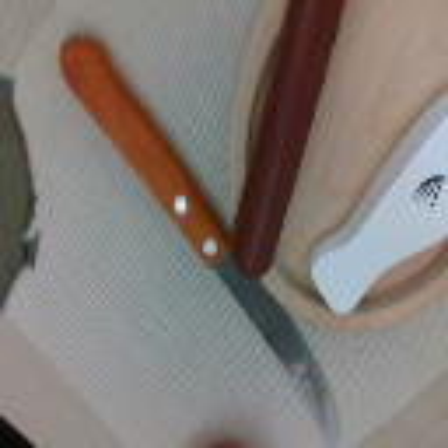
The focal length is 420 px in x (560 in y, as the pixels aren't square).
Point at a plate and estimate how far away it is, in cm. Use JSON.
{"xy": [376, 78], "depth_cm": 19.0}
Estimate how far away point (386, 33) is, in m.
0.184
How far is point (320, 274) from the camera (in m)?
0.205
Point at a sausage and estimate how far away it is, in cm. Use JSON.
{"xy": [288, 124], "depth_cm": 17.4}
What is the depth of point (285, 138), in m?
0.175
